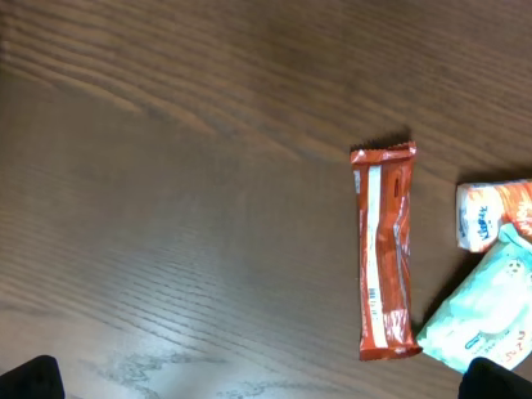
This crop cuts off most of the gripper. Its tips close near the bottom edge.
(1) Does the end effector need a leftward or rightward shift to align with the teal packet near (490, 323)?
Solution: right
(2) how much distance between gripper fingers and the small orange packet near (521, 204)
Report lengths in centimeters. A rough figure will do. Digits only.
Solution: 32
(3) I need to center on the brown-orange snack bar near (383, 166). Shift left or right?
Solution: right
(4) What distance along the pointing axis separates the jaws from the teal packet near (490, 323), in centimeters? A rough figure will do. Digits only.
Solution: 19
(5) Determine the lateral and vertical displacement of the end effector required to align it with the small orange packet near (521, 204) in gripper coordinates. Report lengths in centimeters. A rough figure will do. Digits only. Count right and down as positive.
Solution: (21, 5)
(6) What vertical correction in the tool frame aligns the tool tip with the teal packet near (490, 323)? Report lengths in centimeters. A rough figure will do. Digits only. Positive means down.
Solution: 14
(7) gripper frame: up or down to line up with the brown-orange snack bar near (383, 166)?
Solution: down
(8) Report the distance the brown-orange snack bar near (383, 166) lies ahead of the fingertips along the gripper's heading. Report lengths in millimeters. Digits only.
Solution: 255
